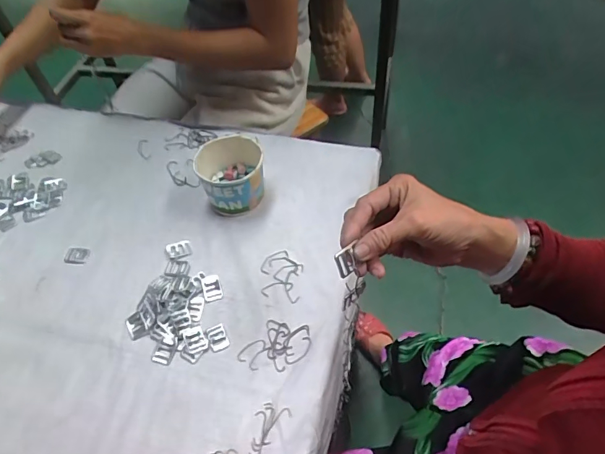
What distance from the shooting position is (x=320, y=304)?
1.716 ft

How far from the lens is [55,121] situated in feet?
2.400

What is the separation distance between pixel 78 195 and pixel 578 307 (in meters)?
0.643

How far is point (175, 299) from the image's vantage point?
1.738ft

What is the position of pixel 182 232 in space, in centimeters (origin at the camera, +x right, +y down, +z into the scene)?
(-16.7, 0.7, 61.2)

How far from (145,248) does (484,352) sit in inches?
19.39

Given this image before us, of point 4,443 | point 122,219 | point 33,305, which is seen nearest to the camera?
point 4,443

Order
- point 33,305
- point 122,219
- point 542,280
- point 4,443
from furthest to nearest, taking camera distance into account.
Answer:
point 122,219, point 33,305, point 4,443, point 542,280

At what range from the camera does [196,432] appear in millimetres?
449

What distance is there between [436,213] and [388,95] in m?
1.754

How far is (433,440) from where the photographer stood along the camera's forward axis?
0.527m

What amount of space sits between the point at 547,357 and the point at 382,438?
761mm

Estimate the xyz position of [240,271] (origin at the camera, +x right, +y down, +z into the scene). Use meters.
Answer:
(-0.079, 0.057, 0.567)

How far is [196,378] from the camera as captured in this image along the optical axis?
0.484 meters

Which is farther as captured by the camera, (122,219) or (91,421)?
(122,219)

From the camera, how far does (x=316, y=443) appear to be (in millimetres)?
443

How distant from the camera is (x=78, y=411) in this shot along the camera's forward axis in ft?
1.542

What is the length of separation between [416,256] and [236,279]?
253 mm

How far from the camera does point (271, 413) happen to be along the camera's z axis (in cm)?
45.7

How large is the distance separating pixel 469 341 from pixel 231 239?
1.310 feet

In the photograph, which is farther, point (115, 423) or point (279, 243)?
point (279, 243)

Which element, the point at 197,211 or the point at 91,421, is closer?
the point at 91,421

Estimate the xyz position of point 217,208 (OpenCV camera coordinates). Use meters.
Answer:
(-0.116, -0.026, 0.600)
